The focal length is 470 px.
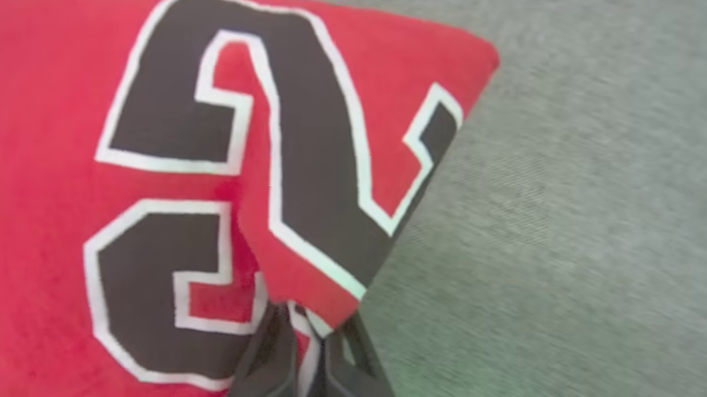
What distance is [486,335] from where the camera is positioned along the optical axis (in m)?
0.132

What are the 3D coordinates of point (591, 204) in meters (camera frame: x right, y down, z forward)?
(0.069, 0.002, 0.143)

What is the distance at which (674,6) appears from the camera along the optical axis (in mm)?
164

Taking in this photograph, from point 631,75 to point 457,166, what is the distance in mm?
62

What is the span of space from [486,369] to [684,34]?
0.123 meters

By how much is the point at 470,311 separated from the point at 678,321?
0.059 meters

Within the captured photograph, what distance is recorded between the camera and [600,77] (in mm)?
154

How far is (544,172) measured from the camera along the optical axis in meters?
0.145

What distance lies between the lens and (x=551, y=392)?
12.9cm

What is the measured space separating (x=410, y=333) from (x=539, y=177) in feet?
0.195

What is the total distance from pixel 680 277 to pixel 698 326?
0.048ft

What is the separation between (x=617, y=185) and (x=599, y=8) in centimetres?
5.8

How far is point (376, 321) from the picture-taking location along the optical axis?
13.1 centimetres

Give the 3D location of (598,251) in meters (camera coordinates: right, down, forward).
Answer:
(0.070, 0.016, 0.140)

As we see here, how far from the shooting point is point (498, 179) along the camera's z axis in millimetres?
143

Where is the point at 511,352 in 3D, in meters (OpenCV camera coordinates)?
(0.044, 0.043, 0.131)

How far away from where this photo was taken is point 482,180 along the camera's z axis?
143 millimetres

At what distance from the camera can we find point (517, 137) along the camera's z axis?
0.147m
